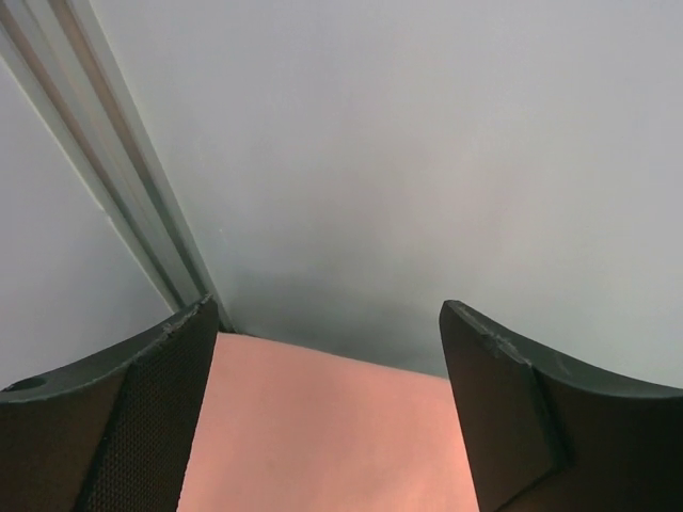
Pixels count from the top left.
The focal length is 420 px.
which is deeper point [170, 441] or the salmon cloth seen at [331, 426]
Answer: The farther one is the salmon cloth seen at [331, 426].
How far into the scene is the metal frame post seen at [117, 182], counting from the camera? Round it.
Answer: The camera is 23 cm from the metal frame post seen at [117, 182].
Along the viewing direction, how far away is point [470, 180]? Round it.
Answer: About 19 cm.
In terms of distance to the camera, which is greater: point [67, 33] or point [54, 274]?
Answer: I think point [54, 274].
Which lies at a shorter distance from the camera: point [99, 464] or point [366, 180]?
Answer: That would be point [99, 464].
Looking at this photo, what's the depth of point [196, 45]? Round it.
Answer: Approximately 18 cm.
